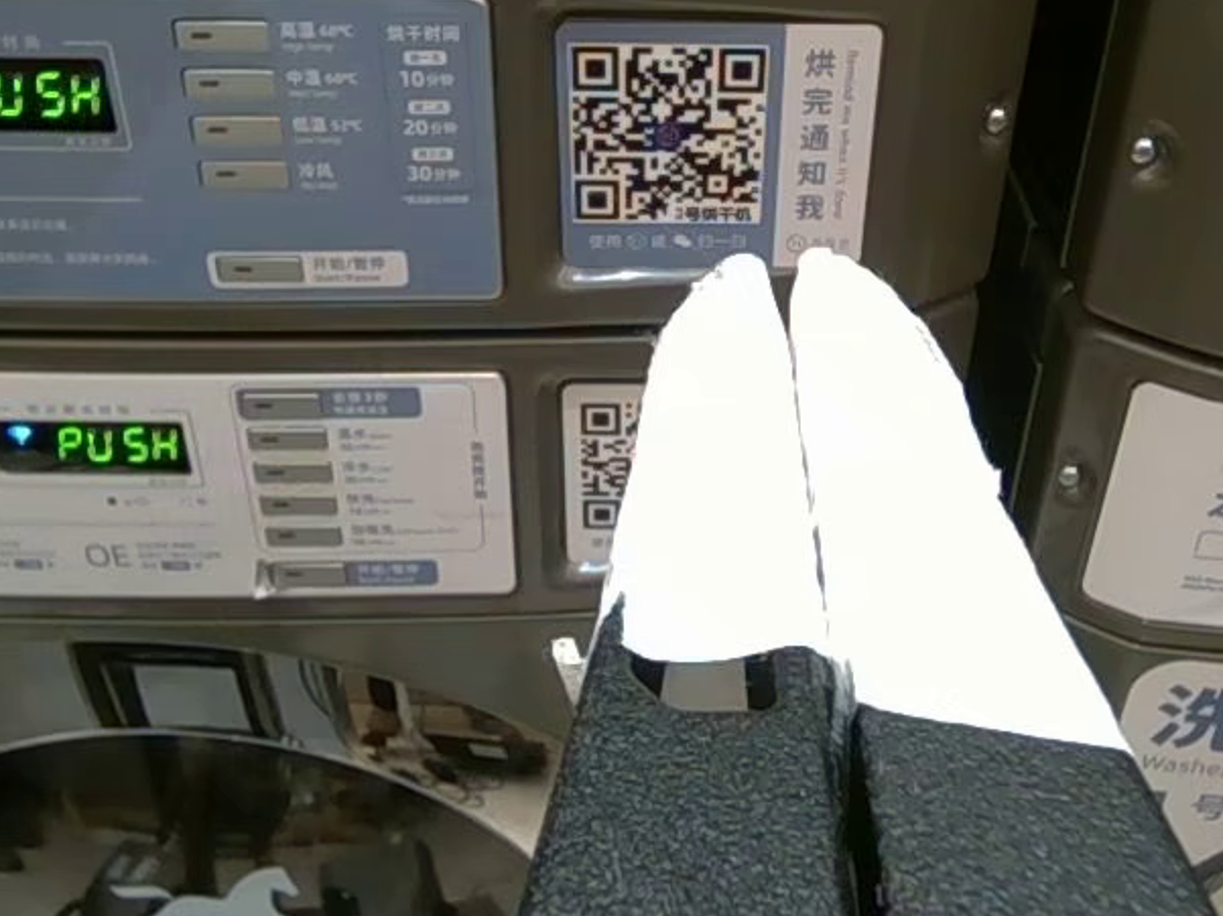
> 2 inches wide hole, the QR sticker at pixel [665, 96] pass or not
No
